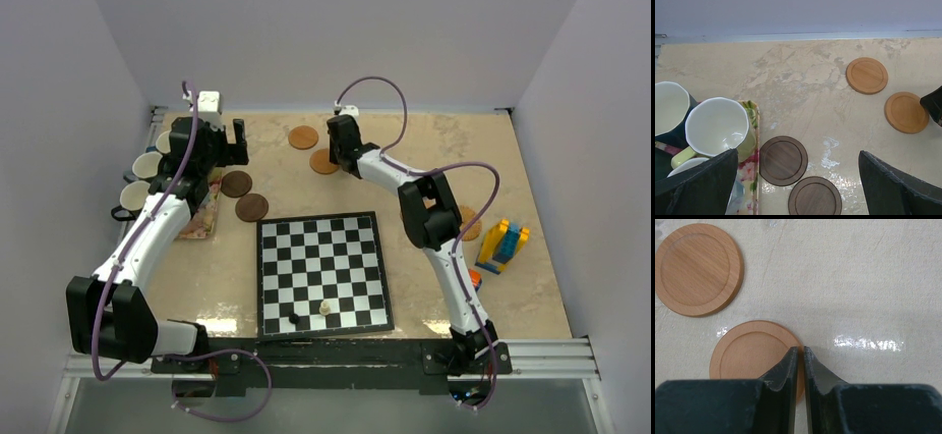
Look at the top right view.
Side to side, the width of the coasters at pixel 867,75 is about 3.6 in.
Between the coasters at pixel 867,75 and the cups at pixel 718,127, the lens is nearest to the cups.
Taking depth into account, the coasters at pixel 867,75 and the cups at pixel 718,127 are 12.2 in apart.
